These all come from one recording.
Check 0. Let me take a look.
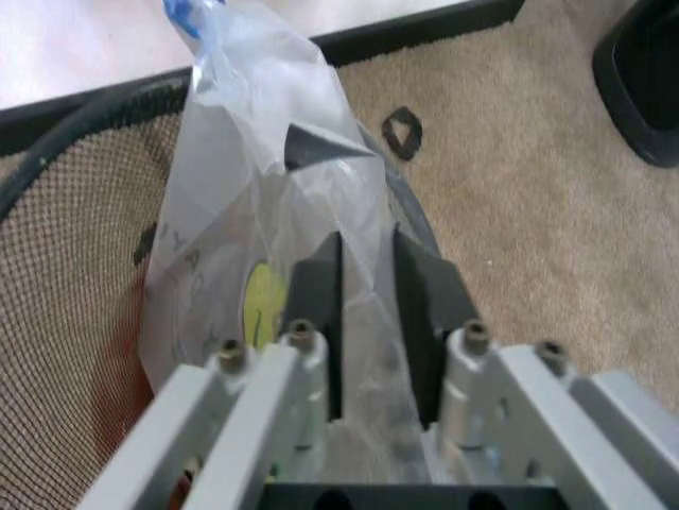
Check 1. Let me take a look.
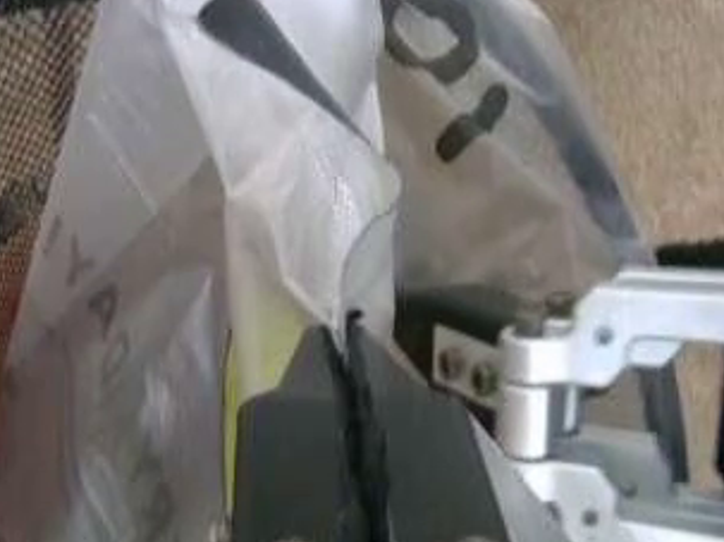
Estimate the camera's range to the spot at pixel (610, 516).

about 0.159 m

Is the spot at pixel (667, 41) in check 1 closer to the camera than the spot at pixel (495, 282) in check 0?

no

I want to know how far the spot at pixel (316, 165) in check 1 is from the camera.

about 0.143 m

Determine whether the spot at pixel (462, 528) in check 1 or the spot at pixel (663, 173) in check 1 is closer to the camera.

the spot at pixel (462, 528) in check 1

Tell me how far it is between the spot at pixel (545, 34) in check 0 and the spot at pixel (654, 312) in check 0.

about 0.411 m

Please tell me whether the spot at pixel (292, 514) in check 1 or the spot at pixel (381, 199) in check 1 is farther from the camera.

the spot at pixel (381, 199) in check 1

